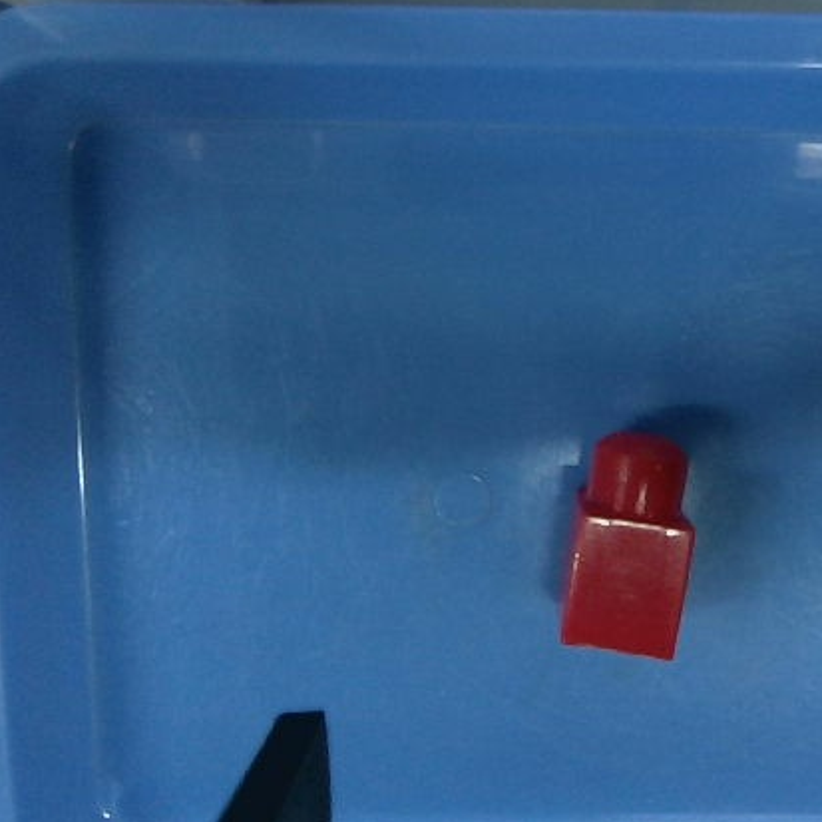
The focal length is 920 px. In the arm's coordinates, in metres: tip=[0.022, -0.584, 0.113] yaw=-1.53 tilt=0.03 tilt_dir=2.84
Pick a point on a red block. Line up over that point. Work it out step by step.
Red block: at (631, 532)
Going straight down, the gripper lands at: (592, 564)
Error right in the image ~ 0.010 m
Error up in the image ~ 0.009 m
Image right, in the arm's axes = (cos(yaw), sin(yaw)) = (cos(-1.53), sin(-1.53)) = (0.041, -0.999)
Image up, in the arm's axes = (-sin(yaw), cos(yaw)) = (0.999, 0.041)
Move = error right * image right + error up * image up = 0.010 * (0.041, -0.999) + 0.009 * (0.999, 0.041) = (0.009, -0.010) m
Goal = tip + move = (0.022, -0.584) + (0.009, -0.010) = (0.031, -0.594) m
Distance to move = sqrt(0.009**2 + (-0.010)**2) = 0.013 m
Lined up to begin with (within 0.02 m)? 0.013 < 0.02, so yes
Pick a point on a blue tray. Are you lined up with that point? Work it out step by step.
Blue tray: at (305, 289)
Going straight down, the gripper lands at: (592, 564)
Error right in the image ~ -0.081 m
Error up in the image ~ 0.072 m
Image right, in the arm's axes = (cos(yaw), sin(yaw)) = (cos(-1.53), sin(-1.53)) = (0.041, -0.999)
Image up, in the arm's axes = (-sin(yaw), cos(yaw)) = (0.999, 0.041)
Move = error right * image right + error up * image up = -0.081 * (0.041, -0.999) + 0.072 * (0.999, 0.041) = (0.069, 0.084) m
Goal = tip + move = (0.022, -0.584) + (0.069, 0.084) = (0.091, -0.500) m
Distance to move = sqrt(0.069**2 + 0.084**2) = 0.109 m
Lined up (within 0.02 m)? 0.109 >= 0.02, so no
